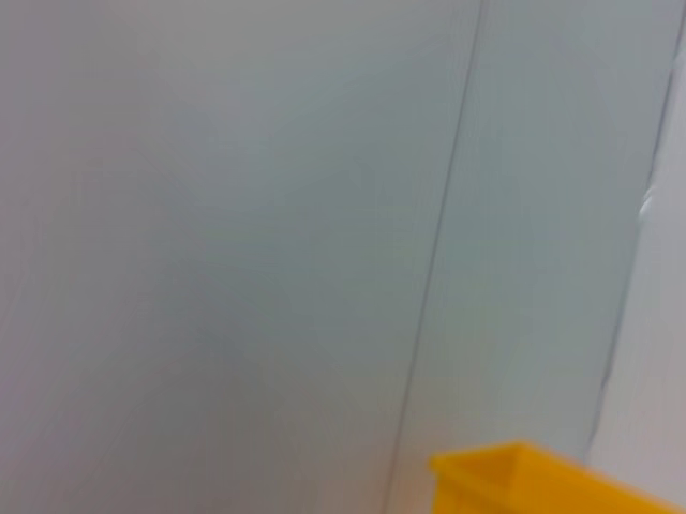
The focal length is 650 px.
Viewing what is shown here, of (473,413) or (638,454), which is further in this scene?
(638,454)

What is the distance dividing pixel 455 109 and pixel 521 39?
0.105m

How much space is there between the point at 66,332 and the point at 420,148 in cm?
30.5

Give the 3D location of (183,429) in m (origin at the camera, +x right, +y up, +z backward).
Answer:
(-0.101, -0.113, -0.436)

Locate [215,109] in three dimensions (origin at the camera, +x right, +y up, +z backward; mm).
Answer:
(-74, 93, -406)

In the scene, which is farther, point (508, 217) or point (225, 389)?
point (508, 217)

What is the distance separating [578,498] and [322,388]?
0.843 feet

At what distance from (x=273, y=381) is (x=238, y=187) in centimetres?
14.8

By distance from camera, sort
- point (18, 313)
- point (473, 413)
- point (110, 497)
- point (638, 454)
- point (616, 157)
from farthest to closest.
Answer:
point (638, 454)
point (616, 157)
point (473, 413)
point (110, 497)
point (18, 313)

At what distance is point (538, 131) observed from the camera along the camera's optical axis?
63.8 cm

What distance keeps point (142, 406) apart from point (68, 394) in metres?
0.049

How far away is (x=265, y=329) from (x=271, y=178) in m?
0.108

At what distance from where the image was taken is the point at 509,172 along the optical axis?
622 mm

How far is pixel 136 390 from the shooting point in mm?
408

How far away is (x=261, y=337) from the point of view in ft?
1.524

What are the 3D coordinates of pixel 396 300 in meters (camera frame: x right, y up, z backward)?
(0.051, -0.035, -0.552)

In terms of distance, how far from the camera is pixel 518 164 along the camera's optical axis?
628mm

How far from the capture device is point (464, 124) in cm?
56.5

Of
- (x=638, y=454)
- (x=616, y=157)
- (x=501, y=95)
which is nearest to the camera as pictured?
(x=501, y=95)

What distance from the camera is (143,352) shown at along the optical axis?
15.98 inches

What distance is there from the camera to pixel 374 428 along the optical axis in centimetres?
56.7

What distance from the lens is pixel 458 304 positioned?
0.612 metres
